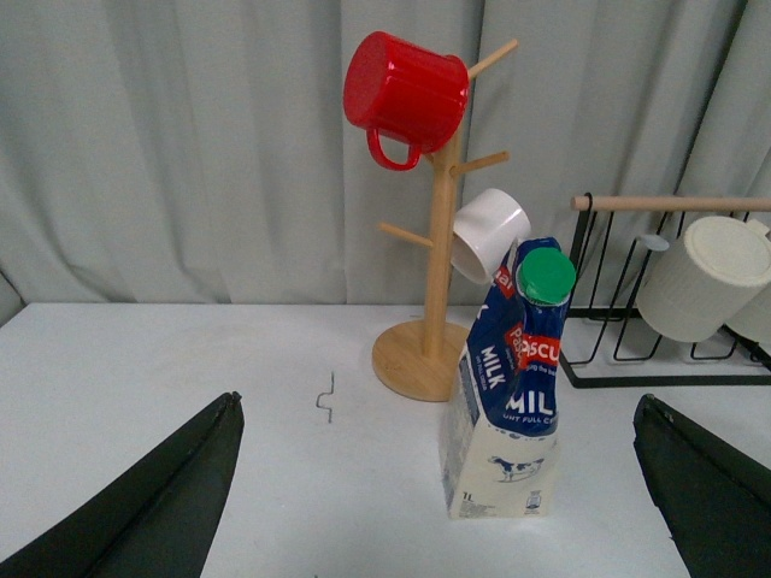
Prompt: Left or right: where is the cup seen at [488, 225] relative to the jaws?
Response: right

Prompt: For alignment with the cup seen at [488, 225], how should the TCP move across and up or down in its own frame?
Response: right: 8.5 cm / down: 9.3 cm

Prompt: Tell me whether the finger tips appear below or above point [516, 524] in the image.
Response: above

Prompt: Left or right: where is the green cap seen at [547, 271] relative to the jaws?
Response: right

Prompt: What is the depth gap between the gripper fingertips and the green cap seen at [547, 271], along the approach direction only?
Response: around 15.4 cm

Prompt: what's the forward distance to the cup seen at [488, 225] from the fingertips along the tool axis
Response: around 33.2 cm

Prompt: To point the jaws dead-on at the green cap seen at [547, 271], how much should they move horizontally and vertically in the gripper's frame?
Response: right: 7.9 cm / down: 4.9 cm

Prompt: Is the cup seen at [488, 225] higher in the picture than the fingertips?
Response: yes

